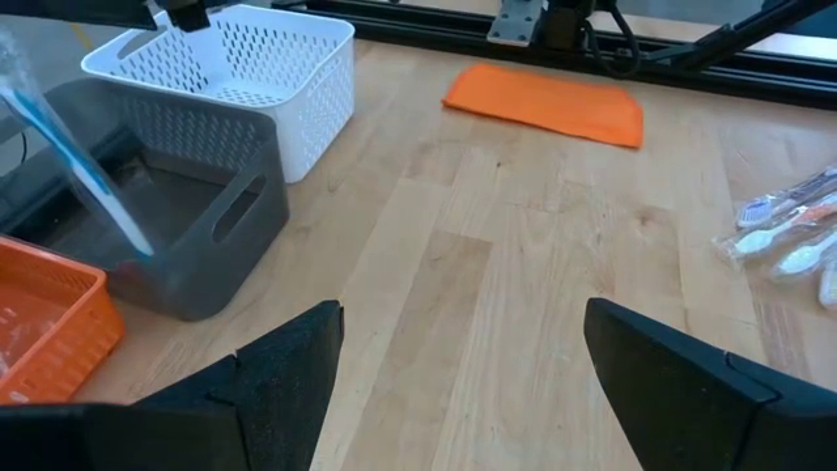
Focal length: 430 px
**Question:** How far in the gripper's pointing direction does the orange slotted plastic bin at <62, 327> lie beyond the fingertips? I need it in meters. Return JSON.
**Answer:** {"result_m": 0.100}

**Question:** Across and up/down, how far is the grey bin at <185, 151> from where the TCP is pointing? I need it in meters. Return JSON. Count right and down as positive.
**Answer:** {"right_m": -0.221, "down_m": -0.002}

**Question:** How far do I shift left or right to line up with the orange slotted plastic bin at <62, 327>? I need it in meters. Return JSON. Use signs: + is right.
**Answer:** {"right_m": -0.206}

